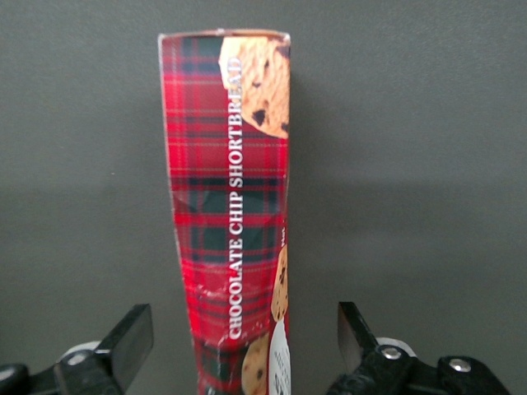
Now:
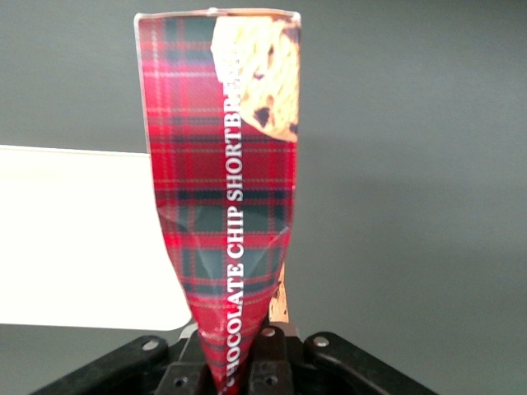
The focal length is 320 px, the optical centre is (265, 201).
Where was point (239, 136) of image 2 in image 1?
moved
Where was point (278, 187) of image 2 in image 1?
moved
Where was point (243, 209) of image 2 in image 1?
moved
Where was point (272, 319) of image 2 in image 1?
moved
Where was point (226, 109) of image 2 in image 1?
moved
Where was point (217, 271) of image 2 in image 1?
moved
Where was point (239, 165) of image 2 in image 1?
moved
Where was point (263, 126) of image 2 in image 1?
moved
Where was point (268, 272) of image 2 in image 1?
moved
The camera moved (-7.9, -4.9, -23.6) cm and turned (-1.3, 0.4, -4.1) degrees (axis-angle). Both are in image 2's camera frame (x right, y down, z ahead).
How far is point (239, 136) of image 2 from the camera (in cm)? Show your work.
Same point in image 1: it moved, so can't triangulate
Estimated depth ≈ 8.7 cm
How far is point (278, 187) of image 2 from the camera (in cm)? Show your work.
Same point in image 1: it moved, so can't triangulate
Estimated depth ≈ 9.1 cm
